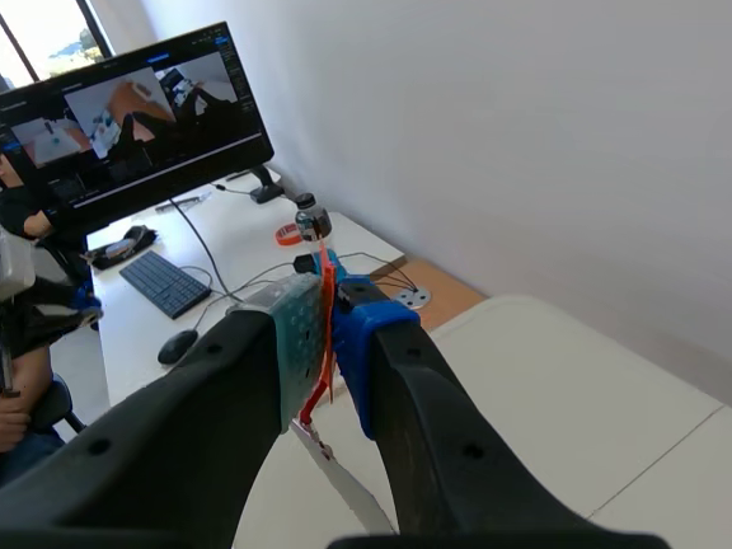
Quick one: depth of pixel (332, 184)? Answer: 142.1 centimetres
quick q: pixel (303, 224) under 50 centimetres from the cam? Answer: nope
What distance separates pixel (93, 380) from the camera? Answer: 224.1 centimetres
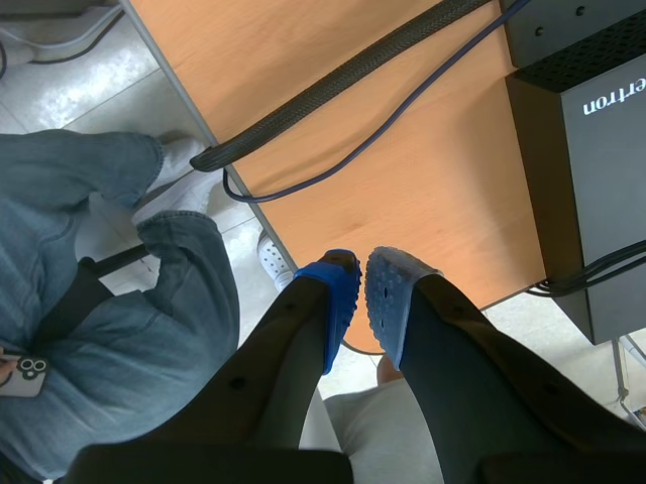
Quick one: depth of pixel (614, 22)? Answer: 29.4 centimetres
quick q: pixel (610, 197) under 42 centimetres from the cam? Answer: yep
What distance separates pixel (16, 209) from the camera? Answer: 60.8 centimetres
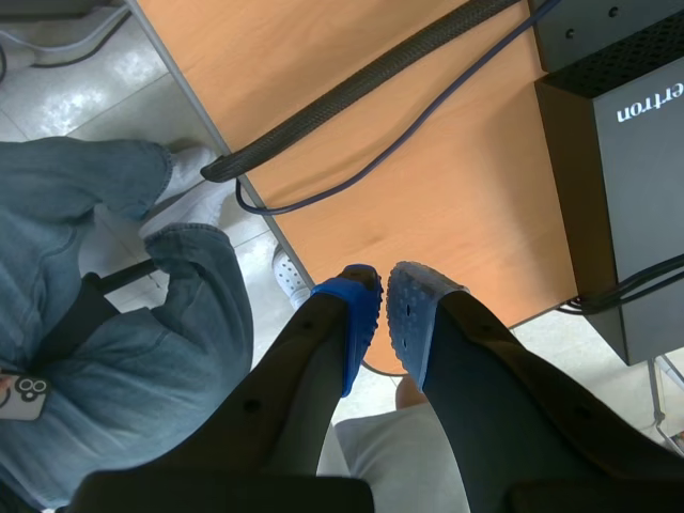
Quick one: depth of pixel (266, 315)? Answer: 134.3 centimetres
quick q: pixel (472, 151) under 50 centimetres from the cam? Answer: yep
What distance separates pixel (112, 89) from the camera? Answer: 97.0 centimetres
